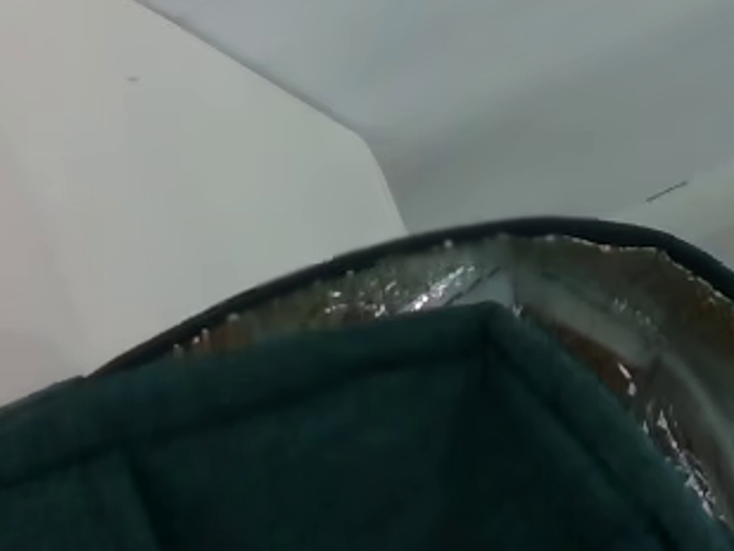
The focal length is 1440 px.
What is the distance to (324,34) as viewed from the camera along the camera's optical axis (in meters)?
0.703

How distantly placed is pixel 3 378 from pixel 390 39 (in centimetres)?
38.2

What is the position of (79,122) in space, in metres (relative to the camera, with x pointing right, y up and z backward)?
(-0.099, 0.053, -0.509)

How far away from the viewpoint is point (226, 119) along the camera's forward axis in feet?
2.123

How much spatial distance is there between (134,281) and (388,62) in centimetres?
30.8

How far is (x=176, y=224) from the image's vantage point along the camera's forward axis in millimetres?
548

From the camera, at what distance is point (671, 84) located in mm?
975

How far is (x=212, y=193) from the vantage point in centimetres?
59.3

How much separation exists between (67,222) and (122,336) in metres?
0.040

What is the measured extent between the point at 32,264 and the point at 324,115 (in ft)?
1.220

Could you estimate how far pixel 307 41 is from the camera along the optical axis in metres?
0.706

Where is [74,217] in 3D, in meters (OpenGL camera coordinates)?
(-0.094, 0.019, -0.479)

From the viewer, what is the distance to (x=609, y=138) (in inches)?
41.02

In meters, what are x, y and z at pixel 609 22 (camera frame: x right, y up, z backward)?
(0.139, 0.146, -0.824)

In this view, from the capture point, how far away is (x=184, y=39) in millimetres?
639

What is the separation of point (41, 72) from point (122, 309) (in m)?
0.088

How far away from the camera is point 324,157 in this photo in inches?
29.97

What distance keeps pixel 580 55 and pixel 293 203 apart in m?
0.258
